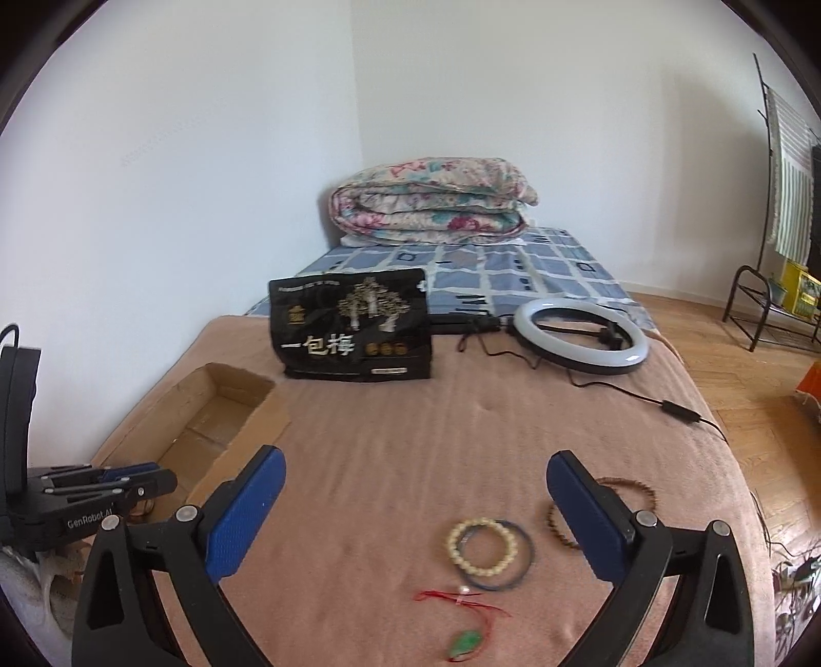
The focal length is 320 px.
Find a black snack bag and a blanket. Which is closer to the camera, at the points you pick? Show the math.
Black snack bag: pixel (352, 327), depth ≈ 43.2 cm
Blanket: pixel (429, 200), depth ≈ 101.7 cm
Comparison: 43.2 < 101.7
Closer: black snack bag
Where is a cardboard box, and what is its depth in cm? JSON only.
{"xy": [220, 413], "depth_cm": 39.2}
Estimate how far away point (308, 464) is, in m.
0.330
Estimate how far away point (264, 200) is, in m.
0.755
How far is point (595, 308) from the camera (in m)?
0.562
